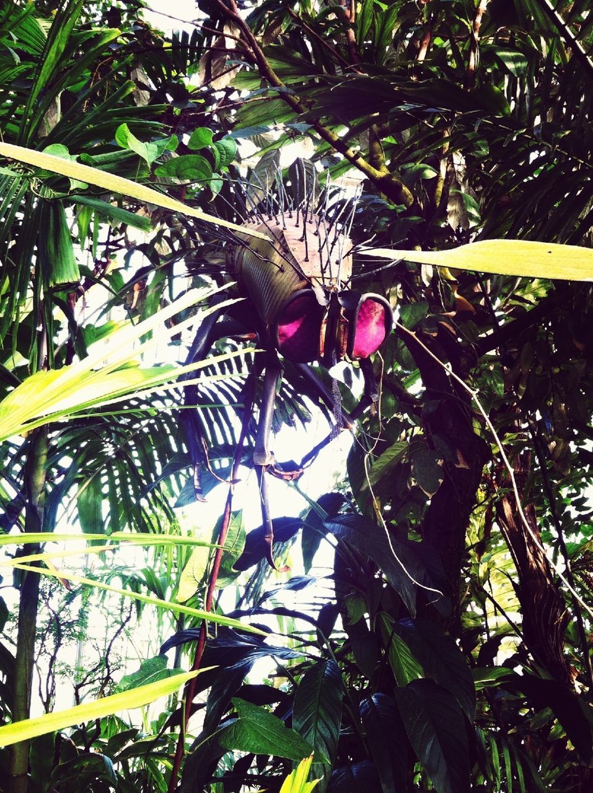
Input: In terms of distance from the camera, by what margin does the dark green leaf at x=440, y=660 exceed the metal insect sculpture at x=290, y=306 in feet?
Output: 2.1 ft
Input: Distance of the spot at x=429, y=348 from the lens in feet?
Output: 8.2 ft
Input: In this picture, how far from the camera is the spot at x=487, y=121 in feet?
Output: 7.4 ft
Input: How far away from the viewer does the spot at x=462, y=423 sit in feet?
Output: 8.4 ft
Input: how far away is the spot at x=7, y=66 from the camera in this shot
Report lengths in feet.
Output: 7.6 ft
Input: how far is the spot at x=462, y=423 from the metal insect sculpture at x=290, y=306 in real life
Report lengths in feet.
Output: 3.7 ft
